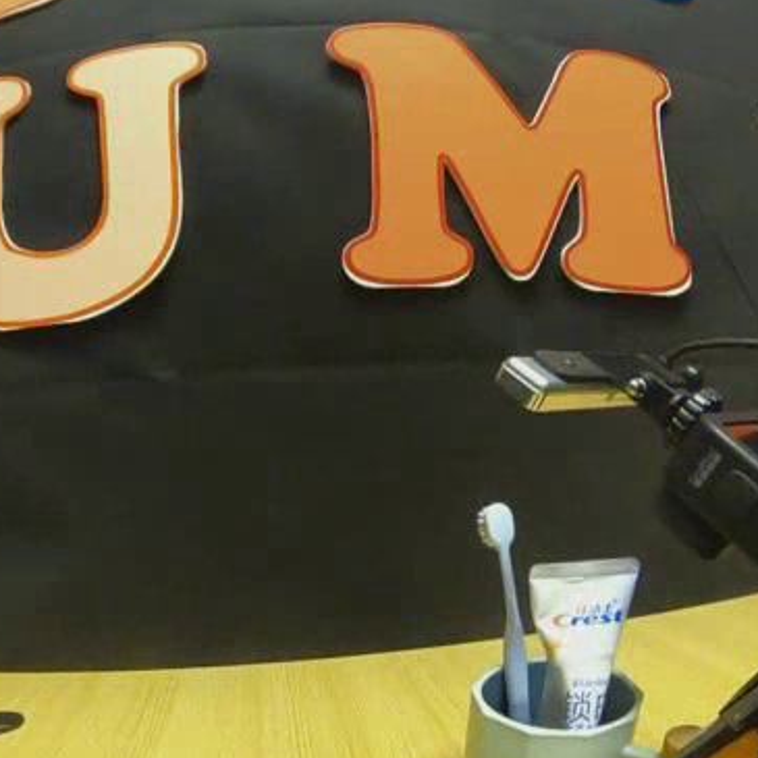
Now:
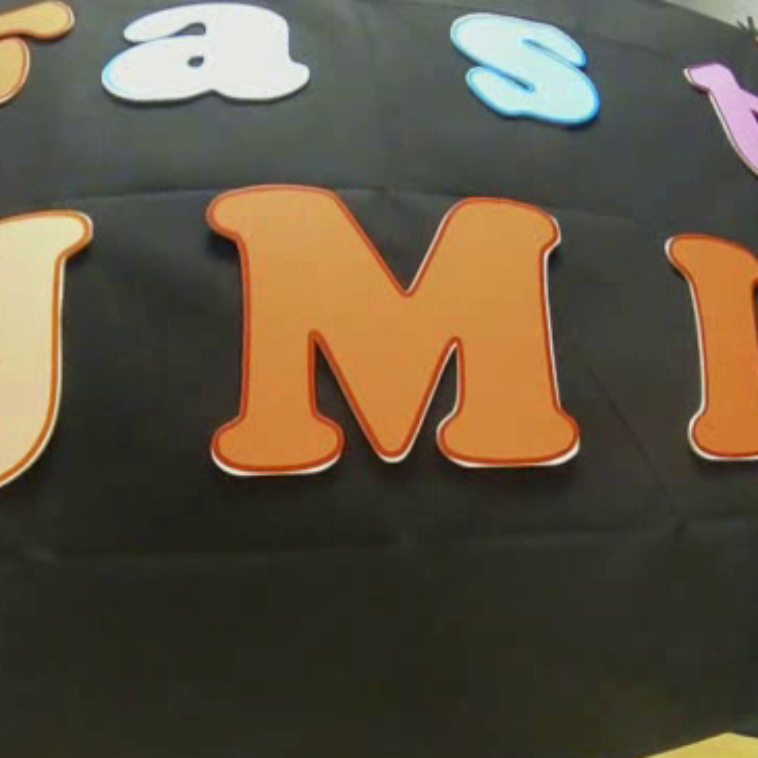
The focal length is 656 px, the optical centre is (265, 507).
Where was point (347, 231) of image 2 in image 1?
[469, 66]
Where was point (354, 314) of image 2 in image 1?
[480, 141]
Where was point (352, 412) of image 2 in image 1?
[481, 231]
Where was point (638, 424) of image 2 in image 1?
[743, 269]
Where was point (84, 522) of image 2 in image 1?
[213, 341]
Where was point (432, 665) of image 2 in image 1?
[556, 490]
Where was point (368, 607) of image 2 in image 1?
[498, 428]
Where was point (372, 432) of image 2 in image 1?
[501, 251]
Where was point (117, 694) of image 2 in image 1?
[246, 519]
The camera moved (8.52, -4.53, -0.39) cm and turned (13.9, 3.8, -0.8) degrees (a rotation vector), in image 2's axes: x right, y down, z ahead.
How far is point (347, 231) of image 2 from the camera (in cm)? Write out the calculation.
Match in image 1: (469, 66)
Lens distortion: too large to triangulate
Estimated depth ≈ 61.2 cm
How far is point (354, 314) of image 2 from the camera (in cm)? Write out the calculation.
Match in image 1: (480, 141)
Lens distortion: too large to triangulate
Estimated depth ≈ 61.2 cm
